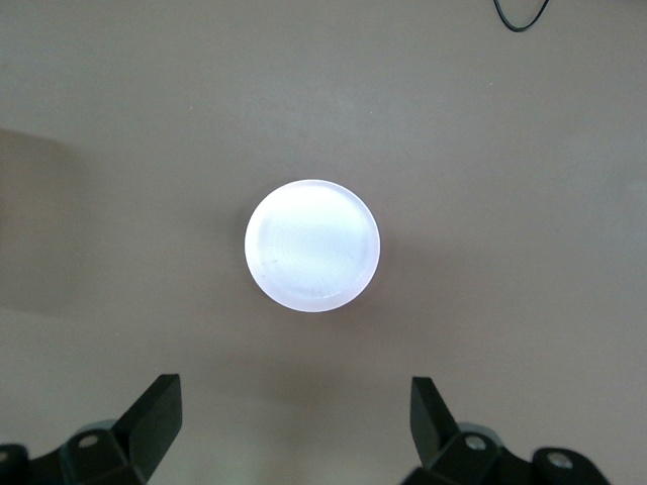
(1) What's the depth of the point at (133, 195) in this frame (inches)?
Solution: 21.5in.
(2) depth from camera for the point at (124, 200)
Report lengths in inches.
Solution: About 21.5in.
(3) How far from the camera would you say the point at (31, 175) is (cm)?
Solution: Its depth is about 54.2cm.
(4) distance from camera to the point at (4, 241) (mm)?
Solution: It's about 561mm away.
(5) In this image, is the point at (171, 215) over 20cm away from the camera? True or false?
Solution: true
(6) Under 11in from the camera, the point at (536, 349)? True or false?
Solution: false
